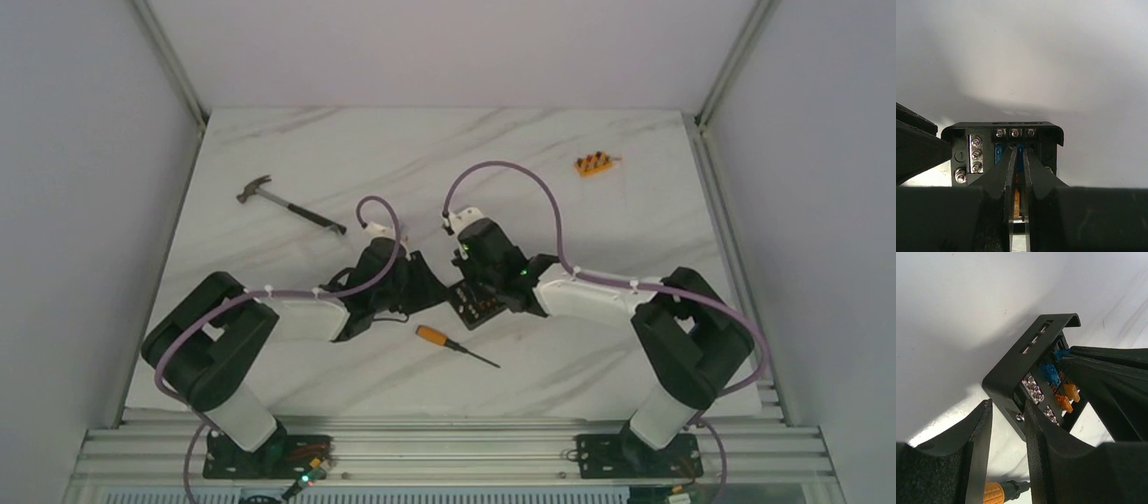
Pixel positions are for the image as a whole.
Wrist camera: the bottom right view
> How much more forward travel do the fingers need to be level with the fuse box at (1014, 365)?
2.3 cm more.
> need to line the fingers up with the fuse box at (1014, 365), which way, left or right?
That's right.
